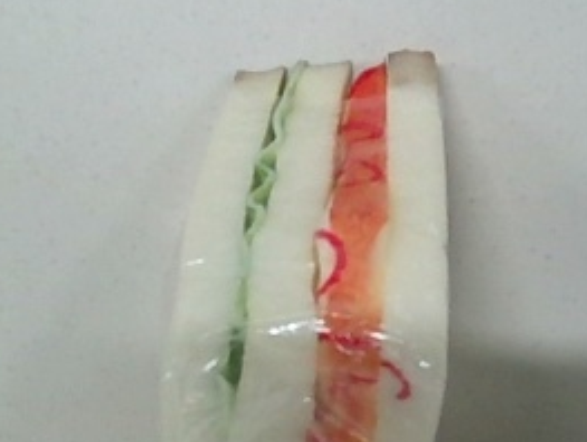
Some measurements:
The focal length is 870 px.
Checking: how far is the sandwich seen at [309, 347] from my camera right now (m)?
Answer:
0.131 m
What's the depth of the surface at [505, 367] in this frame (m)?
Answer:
0.204 m
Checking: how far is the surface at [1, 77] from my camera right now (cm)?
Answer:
21.3 cm
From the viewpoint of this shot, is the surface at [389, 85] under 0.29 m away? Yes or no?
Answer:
yes
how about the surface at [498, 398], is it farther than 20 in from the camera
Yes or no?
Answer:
no
